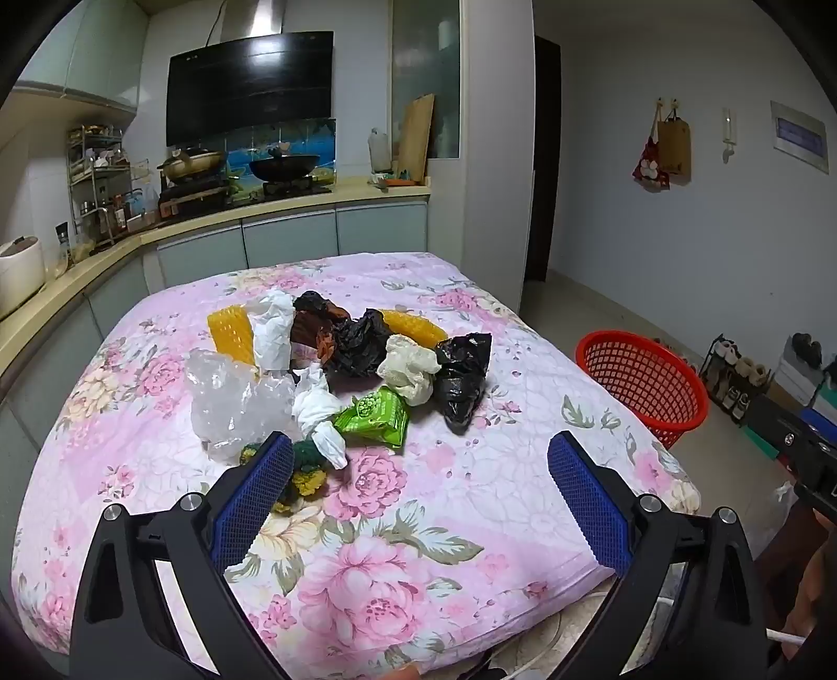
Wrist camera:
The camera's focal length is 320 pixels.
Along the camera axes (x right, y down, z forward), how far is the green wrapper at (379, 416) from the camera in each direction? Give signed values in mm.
[-28, 51, 232]

